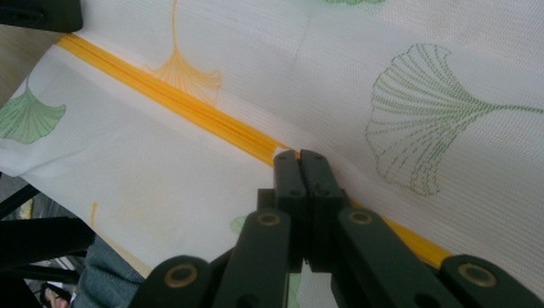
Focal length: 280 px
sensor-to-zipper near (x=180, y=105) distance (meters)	0.151
